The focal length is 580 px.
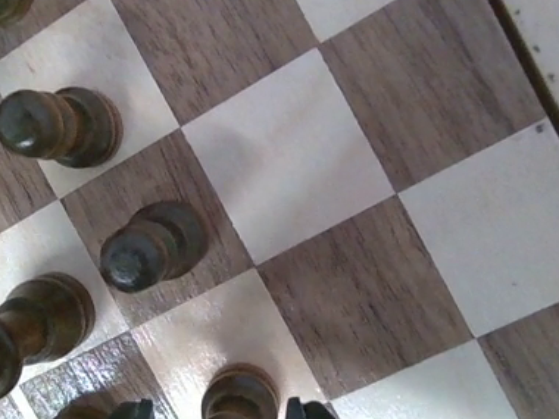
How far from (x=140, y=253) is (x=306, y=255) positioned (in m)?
0.04

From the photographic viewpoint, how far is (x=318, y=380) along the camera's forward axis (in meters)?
0.11

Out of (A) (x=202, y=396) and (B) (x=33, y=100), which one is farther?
(A) (x=202, y=396)

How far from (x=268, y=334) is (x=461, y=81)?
5.9 centimetres

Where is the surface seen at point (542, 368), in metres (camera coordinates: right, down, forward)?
(0.048, 0.029, 0.110)

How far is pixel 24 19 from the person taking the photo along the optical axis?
110mm

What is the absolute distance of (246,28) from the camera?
10.7 centimetres

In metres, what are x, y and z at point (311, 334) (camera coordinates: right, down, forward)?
(0.006, 0.024, 0.113)

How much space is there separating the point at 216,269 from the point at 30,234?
1.59 inches

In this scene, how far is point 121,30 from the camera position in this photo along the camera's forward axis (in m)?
0.11

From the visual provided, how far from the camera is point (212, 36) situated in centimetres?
10.8

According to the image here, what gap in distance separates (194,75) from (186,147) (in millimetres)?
14

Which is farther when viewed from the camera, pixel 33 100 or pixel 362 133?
pixel 362 133

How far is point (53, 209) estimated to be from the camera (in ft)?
0.37

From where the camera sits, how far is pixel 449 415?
11.2 cm

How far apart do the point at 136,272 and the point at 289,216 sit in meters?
0.04

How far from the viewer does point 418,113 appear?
107mm

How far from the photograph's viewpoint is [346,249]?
0.11 m

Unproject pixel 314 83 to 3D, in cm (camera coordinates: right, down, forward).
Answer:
(0.6, -2.3, 10.8)

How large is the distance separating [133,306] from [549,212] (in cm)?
8.0

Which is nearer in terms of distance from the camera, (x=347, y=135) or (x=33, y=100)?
(x=33, y=100)
